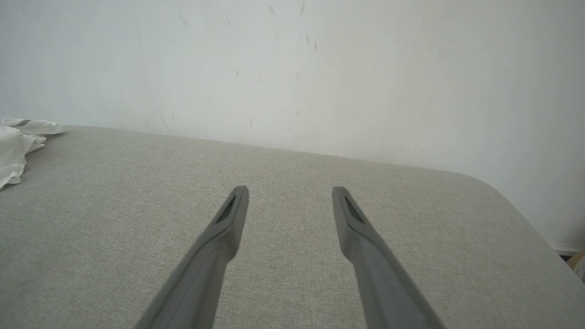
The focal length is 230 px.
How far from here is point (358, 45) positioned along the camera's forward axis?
461 mm

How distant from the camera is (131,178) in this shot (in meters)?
0.350

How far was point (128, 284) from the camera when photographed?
220 mm

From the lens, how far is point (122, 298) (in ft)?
0.688

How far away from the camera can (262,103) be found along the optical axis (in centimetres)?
57.2

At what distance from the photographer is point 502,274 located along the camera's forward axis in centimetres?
26.1

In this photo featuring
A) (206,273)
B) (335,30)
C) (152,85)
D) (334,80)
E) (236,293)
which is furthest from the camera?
(152,85)

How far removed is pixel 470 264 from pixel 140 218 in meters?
0.415

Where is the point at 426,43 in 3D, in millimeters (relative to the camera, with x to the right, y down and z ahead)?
(271, -240, 438)

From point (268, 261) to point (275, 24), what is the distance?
45.5cm

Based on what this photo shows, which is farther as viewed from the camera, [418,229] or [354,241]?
[418,229]

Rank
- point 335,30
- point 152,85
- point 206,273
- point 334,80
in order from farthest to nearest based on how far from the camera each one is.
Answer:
point 152,85
point 334,80
point 335,30
point 206,273

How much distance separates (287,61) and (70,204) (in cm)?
45.7

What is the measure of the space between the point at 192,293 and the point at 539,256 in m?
0.449

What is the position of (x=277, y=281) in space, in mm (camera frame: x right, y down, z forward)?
(-14, 121, 233)

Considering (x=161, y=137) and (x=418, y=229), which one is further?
(x=161, y=137)

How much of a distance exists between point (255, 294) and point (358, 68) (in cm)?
46.4

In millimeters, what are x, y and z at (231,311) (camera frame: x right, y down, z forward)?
(-54, 137, 209)

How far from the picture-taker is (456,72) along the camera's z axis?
0.455 meters

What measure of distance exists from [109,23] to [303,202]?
2.076 ft

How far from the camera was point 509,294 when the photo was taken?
23.9 cm

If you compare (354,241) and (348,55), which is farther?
(348,55)

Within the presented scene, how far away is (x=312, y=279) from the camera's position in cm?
23.8
